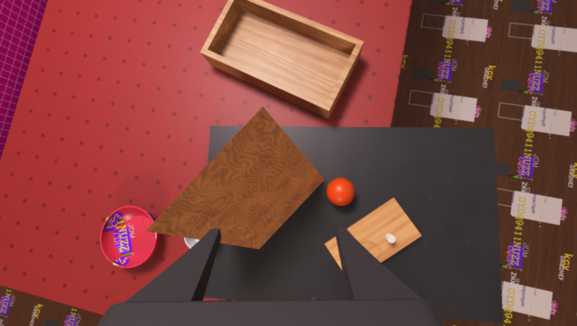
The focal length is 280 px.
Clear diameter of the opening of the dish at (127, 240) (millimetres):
89 millimetres
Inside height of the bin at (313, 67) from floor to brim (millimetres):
34 millimetres
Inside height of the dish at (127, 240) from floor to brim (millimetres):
25 millimetres
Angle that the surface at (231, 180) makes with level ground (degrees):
70°
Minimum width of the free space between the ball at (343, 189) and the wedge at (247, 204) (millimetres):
14 millimetres
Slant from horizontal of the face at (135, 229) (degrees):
0°
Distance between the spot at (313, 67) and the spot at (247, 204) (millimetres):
248 millimetres
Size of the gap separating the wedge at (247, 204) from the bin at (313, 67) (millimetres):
67 millimetres
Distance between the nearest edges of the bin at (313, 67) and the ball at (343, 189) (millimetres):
95 millimetres
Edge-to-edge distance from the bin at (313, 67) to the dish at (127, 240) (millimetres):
255 millimetres
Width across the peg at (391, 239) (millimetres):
11 millimetres
